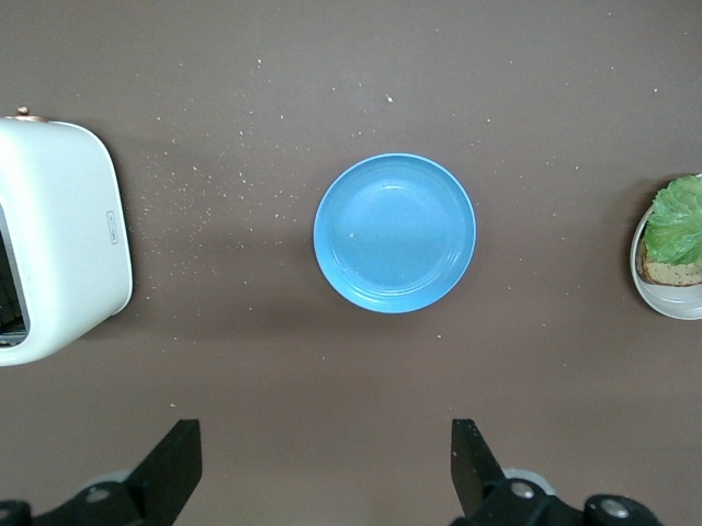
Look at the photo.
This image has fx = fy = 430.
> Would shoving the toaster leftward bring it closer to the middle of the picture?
no
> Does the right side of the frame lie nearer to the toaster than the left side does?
no
